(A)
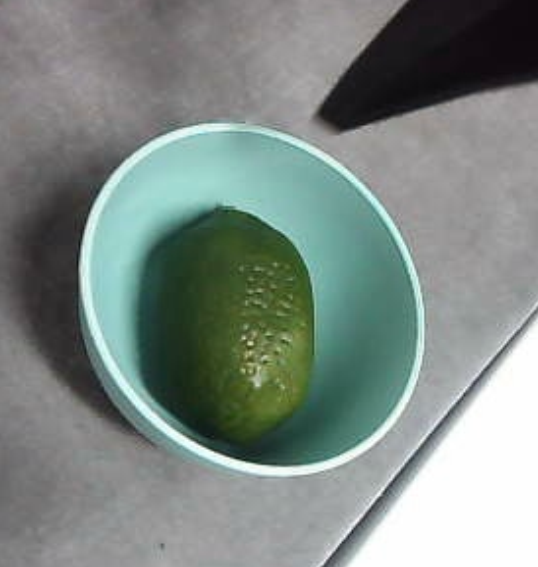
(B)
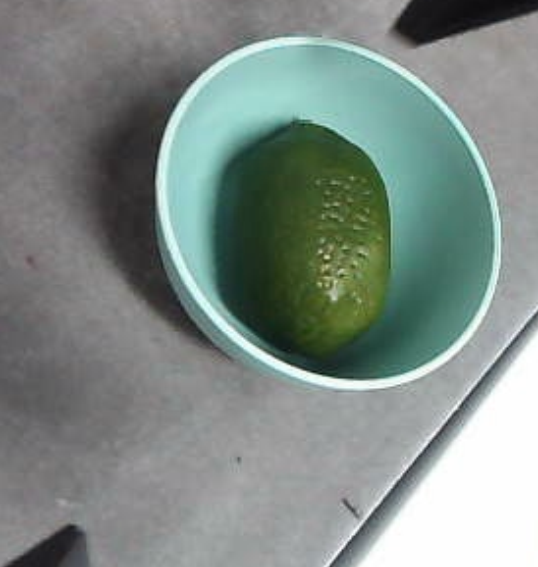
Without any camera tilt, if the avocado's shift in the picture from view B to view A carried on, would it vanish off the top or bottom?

bottom

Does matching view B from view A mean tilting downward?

yes

